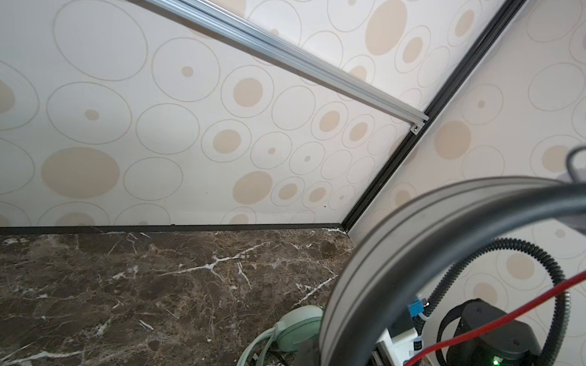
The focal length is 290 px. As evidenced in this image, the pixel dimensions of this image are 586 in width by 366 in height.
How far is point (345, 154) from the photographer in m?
0.811

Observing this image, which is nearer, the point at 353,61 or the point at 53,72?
the point at 53,72

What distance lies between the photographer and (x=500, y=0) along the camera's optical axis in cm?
67.3

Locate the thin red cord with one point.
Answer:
(509, 316)

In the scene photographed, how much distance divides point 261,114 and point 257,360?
0.437 metres

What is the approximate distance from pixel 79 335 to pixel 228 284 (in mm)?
244

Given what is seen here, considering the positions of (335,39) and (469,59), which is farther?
(469,59)

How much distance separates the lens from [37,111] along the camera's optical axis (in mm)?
458

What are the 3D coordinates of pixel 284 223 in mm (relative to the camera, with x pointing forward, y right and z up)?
(899, -21, -119)

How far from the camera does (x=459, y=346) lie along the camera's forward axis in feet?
0.841

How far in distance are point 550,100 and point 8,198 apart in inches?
42.34

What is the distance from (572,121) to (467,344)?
2.055 ft

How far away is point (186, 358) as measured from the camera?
0.483 m

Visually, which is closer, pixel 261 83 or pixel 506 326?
pixel 506 326

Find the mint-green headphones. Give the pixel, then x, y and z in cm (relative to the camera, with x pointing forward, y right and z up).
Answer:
(297, 325), at (51.6, 1.1, -24.2)

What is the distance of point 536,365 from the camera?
22.7 cm

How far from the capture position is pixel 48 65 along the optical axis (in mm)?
429

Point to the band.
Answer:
[362, 274]

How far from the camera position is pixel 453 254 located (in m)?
0.058

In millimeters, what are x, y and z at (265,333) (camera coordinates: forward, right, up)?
(513, -47, -251)
